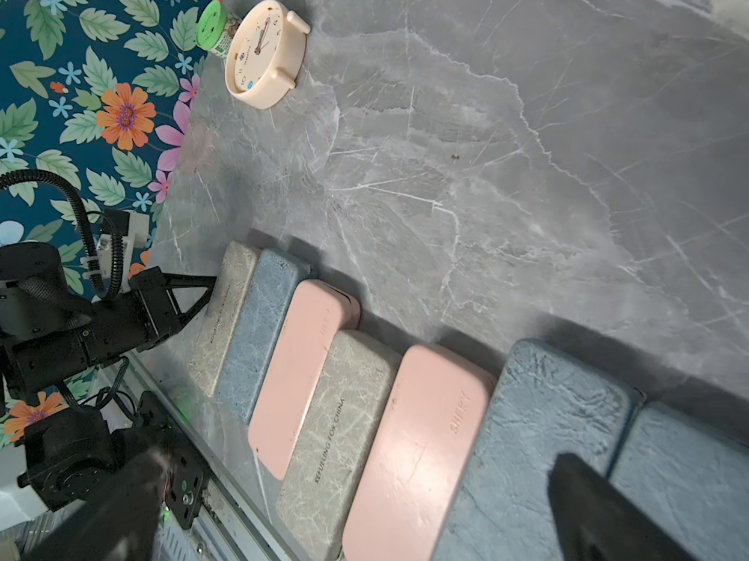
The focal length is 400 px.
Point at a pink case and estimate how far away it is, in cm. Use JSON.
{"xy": [440, 394], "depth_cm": 27.3}
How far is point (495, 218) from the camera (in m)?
0.302
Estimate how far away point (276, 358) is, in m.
0.388
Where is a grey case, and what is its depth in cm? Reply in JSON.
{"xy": [340, 424], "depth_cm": 32.0}
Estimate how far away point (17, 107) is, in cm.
61.5
